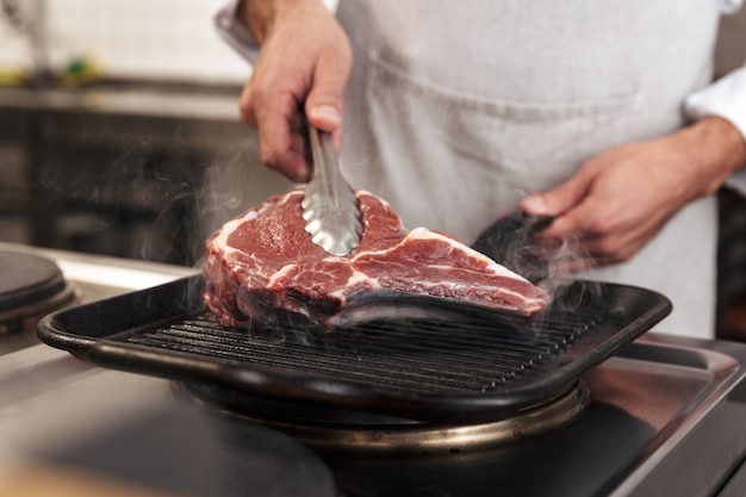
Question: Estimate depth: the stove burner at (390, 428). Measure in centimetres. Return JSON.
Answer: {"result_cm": 74.9}

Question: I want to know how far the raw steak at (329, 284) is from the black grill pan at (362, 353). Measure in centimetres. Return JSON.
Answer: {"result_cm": 6.1}

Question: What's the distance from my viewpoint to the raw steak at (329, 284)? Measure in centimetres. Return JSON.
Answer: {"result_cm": 85.3}

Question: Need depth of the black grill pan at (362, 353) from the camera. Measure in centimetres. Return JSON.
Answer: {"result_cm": 81.0}

